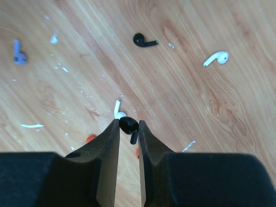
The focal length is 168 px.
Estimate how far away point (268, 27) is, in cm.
21.9
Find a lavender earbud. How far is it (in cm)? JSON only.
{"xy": [17, 53], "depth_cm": 22.5}
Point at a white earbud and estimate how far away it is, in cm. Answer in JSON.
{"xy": [216, 57], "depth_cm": 22.5}
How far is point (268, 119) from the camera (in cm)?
25.2
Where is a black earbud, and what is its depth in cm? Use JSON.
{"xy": [127, 124], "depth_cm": 14.3}
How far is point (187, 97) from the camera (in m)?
0.246
